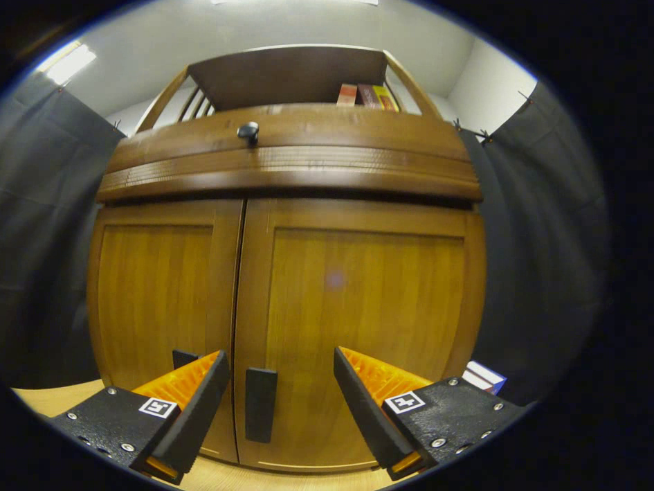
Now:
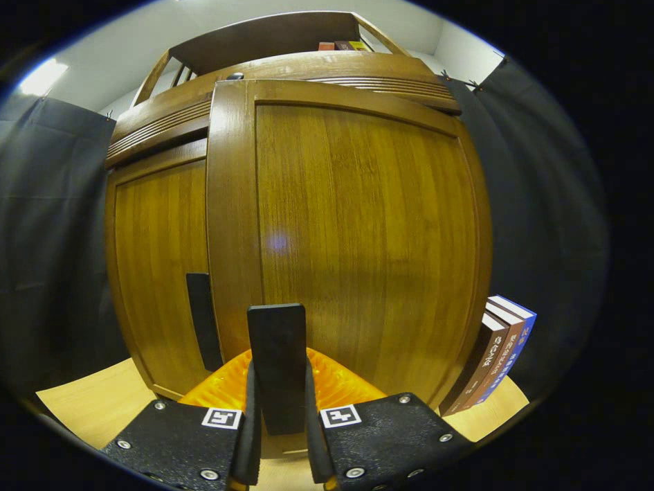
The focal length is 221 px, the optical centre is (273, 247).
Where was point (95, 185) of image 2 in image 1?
[89, 197]
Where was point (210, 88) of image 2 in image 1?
[218, 137]
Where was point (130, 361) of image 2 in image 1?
[99, 382]
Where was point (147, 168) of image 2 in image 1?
[139, 217]
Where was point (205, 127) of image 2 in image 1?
[207, 187]
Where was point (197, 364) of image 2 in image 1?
hidden
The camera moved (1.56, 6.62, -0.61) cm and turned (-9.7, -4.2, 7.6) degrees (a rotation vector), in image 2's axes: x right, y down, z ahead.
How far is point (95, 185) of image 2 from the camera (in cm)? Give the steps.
Same point in image 1: (89, 197)
Lens distortion: too large to triangulate
Depth by eye ≈ 89.7 cm
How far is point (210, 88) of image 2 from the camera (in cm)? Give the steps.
Same point in image 1: (218, 137)
Lens distortion: too large to triangulate
Depth by eye ≈ 23.5 cm
